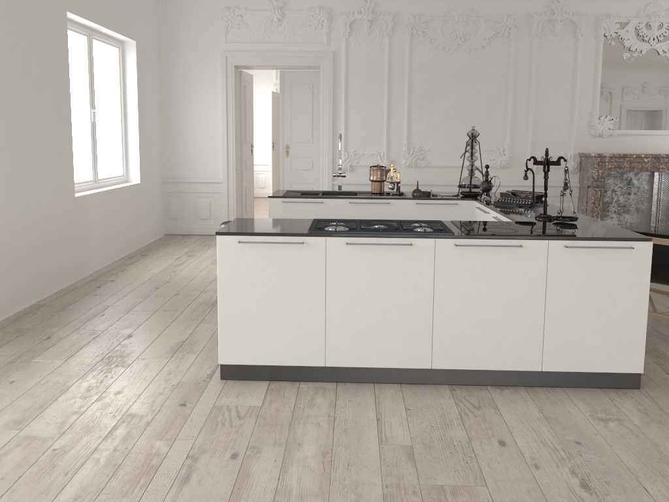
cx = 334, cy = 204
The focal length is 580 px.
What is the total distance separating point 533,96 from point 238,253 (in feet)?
19.6

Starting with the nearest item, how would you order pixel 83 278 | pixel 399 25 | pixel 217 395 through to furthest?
1. pixel 217 395
2. pixel 83 278
3. pixel 399 25

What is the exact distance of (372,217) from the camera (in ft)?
17.4

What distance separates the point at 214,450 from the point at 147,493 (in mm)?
380

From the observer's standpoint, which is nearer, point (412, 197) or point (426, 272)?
point (426, 272)

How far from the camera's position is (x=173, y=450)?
2.64 m

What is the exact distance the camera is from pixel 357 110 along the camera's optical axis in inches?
319

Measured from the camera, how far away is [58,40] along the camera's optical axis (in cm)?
533

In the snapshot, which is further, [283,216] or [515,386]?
[283,216]

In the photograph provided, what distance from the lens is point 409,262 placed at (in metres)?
3.28

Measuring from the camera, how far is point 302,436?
2775 mm

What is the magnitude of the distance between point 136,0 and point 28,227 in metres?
3.62

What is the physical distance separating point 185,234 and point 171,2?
3257 millimetres

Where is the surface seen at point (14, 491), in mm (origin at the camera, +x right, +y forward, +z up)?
(-1292, 2329, -1157)

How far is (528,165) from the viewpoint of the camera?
317 inches

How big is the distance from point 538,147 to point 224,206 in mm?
4505

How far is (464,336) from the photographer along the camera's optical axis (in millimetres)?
3320

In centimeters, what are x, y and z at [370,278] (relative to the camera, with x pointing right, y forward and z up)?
(20, 330, -42)

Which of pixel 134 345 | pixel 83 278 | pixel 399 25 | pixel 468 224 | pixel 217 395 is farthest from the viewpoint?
pixel 399 25

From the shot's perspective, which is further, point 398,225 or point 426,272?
point 398,225

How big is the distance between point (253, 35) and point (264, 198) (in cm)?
581

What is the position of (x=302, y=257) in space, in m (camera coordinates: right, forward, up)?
(-0.18, 3.30, -0.30)

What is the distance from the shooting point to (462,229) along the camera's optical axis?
344 cm
